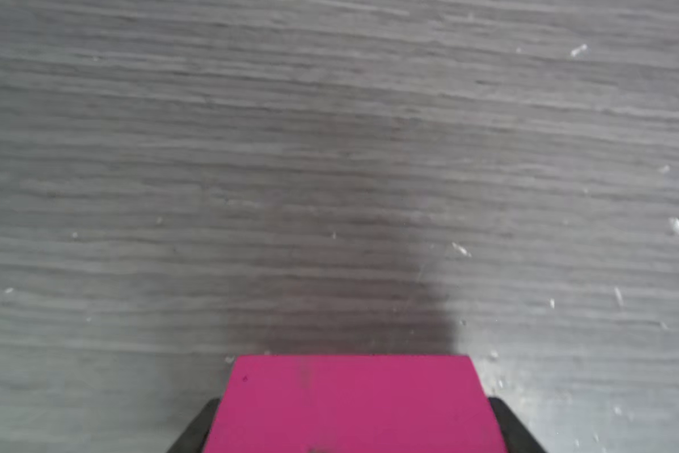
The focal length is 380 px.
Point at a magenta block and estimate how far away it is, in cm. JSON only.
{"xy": [334, 435], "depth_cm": 7.2}
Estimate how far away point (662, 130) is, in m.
0.101
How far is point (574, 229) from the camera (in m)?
0.103
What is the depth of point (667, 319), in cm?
10.7
